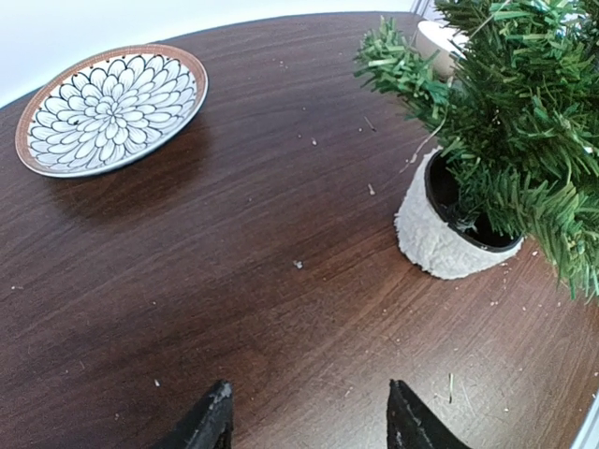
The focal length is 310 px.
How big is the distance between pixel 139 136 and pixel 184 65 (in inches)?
3.94

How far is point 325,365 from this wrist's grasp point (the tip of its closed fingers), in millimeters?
117

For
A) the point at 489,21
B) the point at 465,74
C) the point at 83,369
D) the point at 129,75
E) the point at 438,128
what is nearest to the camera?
the point at 489,21

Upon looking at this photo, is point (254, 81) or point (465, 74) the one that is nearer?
point (465, 74)

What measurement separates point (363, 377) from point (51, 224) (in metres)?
0.284

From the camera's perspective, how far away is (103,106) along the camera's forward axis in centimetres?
27.1

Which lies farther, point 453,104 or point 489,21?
point 453,104

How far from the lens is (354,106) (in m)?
0.346

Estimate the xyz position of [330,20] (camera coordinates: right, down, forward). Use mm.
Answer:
(41, -381, 472)

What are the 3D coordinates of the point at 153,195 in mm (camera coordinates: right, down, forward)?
(-131, -33, 244)

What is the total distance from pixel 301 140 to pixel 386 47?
17.3 cm

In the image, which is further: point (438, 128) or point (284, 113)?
point (284, 113)

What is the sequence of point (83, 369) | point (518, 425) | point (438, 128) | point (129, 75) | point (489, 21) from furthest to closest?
point (129, 75) → point (518, 425) → point (83, 369) → point (438, 128) → point (489, 21)

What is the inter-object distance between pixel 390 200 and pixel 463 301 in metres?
0.113

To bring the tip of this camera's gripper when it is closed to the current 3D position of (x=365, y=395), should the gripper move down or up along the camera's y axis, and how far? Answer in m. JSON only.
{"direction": "down", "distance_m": 0.059}

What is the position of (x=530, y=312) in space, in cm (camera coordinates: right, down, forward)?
(22.0, 7.8, 25.2)

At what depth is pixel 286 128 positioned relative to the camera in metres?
0.307

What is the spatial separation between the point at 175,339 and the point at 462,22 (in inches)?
9.87

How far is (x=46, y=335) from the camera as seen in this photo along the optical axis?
17.1cm

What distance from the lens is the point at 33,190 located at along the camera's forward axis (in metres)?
0.222

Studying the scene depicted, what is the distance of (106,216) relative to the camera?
226 mm

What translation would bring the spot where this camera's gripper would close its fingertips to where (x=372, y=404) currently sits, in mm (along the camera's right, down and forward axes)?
(44, 66, 101)

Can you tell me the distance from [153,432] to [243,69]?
15.13 inches

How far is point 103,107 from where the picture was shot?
0.271m

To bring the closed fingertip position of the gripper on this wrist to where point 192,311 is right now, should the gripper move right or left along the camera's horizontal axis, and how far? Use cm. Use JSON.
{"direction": "left", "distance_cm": 8.2}

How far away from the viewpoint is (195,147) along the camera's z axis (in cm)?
27.6

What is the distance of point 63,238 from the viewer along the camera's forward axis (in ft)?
0.686
